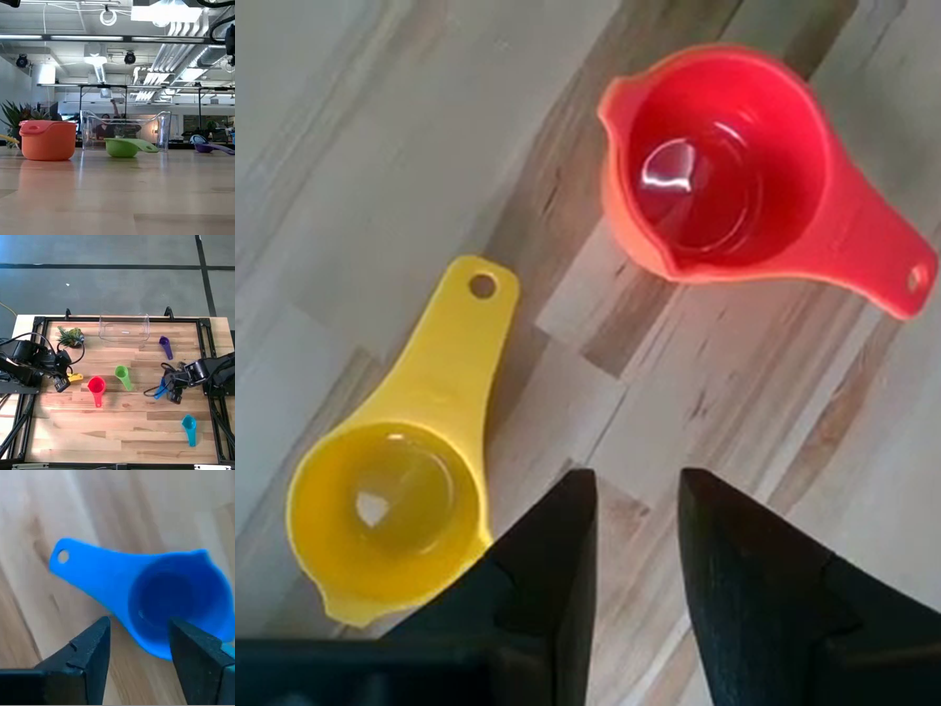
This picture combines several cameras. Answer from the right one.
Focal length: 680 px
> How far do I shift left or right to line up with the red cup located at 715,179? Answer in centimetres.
Something like 4.4 cm right.
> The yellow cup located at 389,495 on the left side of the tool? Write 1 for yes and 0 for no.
1
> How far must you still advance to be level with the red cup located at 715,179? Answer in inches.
7.8 in in the pointing direction.
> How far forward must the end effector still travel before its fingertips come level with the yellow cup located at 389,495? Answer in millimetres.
153 mm more.
